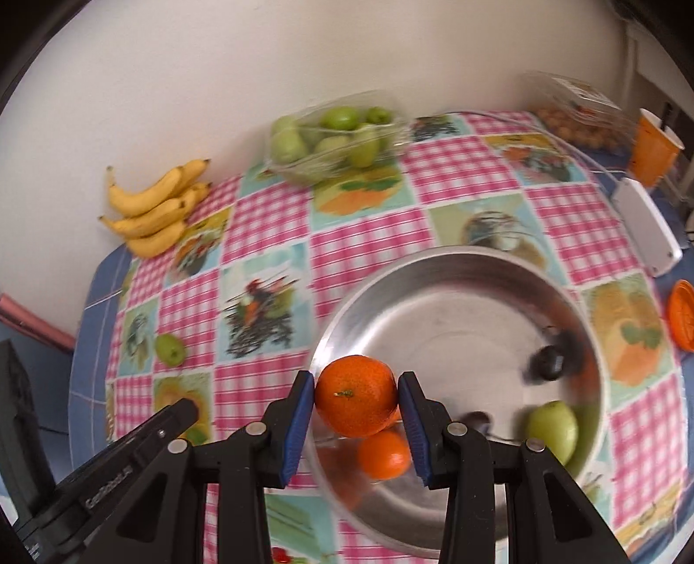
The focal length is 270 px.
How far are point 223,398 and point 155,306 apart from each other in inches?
8.25

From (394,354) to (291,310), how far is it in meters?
0.11

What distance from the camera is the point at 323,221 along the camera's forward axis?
0.976ft

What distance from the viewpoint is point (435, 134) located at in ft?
1.08

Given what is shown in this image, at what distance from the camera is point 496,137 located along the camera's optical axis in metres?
0.30

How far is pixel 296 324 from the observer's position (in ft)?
0.82

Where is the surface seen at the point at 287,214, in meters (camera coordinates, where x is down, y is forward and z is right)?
(-0.085, 0.324, -0.074)

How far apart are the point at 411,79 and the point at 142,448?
19.33 inches

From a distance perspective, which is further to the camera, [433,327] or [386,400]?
[433,327]

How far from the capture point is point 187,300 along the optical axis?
12.27 inches

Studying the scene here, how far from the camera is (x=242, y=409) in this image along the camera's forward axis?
22.3cm

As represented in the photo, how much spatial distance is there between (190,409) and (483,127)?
1.550 feet

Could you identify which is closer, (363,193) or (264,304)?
(264,304)

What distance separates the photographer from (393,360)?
0.21 metres

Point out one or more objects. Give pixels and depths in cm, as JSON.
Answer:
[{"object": "steel bowl", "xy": [462, 270], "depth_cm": 20.7}, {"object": "mandarin", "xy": [355, 402], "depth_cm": 10.9}, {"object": "green pear", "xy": [552, 430], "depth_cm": 11.8}, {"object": "dark cherry", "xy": [547, 362], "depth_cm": 15.2}]

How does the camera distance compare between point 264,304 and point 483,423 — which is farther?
point 264,304

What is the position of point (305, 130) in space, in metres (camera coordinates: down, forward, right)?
(-0.195, 0.305, -0.054)

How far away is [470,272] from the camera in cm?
20.5
